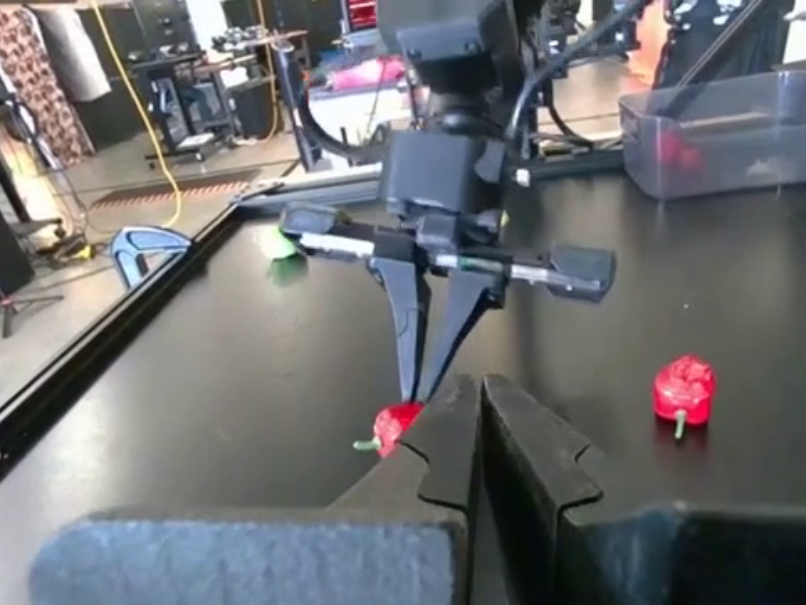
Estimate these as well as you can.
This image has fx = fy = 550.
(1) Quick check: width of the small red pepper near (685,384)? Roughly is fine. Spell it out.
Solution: three centimetres
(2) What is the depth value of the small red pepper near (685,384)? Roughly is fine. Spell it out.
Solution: twenty-six centimetres
